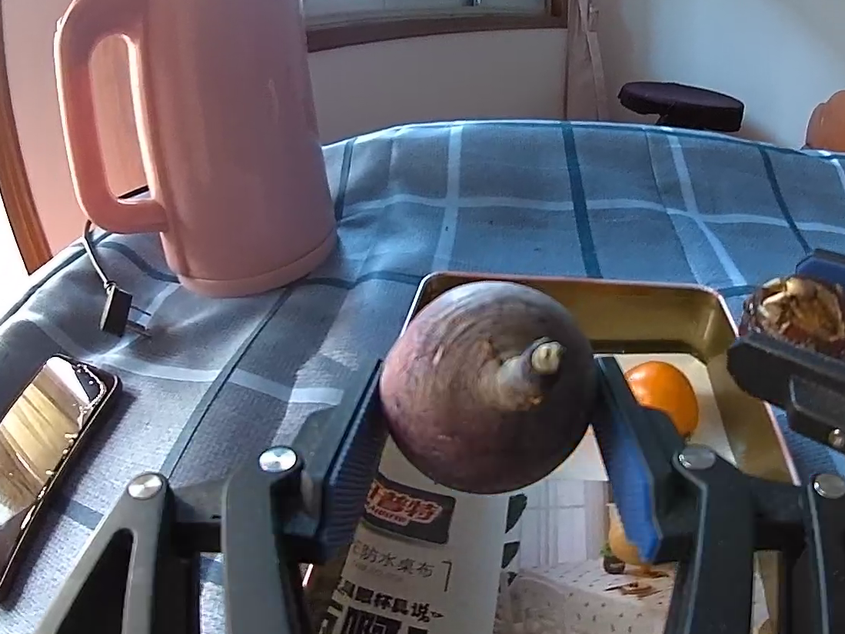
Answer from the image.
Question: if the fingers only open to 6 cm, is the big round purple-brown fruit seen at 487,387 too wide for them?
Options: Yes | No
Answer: No

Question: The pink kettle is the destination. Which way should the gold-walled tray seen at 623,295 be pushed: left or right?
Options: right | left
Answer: left

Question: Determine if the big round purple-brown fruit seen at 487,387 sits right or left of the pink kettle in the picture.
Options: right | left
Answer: right

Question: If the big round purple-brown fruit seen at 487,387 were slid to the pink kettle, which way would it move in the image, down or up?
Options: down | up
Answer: up

